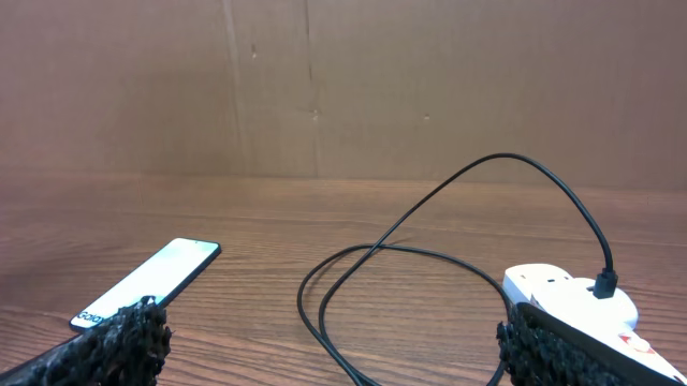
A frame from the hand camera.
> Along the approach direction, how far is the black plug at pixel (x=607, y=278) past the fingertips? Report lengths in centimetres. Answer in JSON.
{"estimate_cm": 14.0}
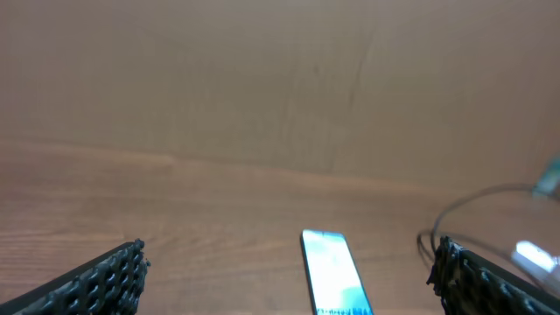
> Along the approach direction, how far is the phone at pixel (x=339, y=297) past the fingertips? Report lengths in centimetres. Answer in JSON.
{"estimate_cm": 17.7}
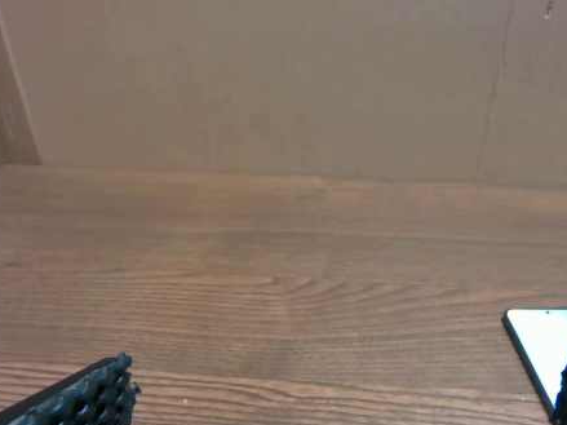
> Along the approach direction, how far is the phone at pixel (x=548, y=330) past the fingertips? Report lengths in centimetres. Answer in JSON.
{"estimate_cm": 19.8}
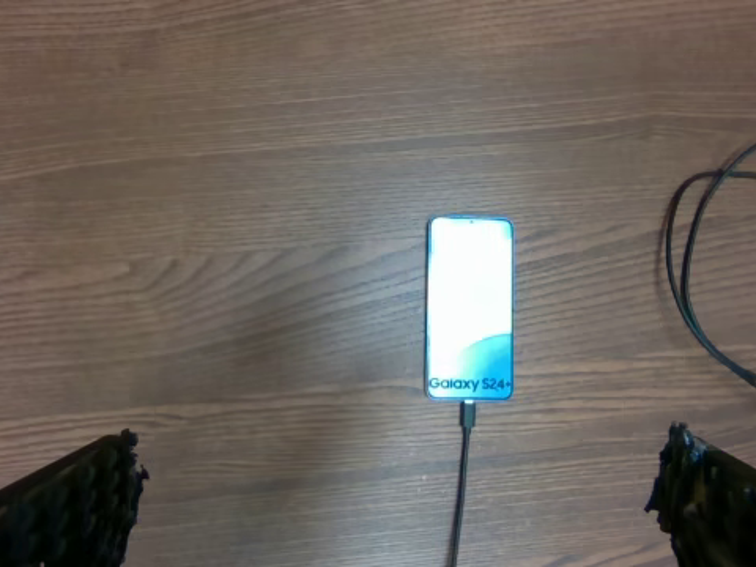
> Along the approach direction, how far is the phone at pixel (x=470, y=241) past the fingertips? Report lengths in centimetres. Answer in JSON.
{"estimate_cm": 34.9}
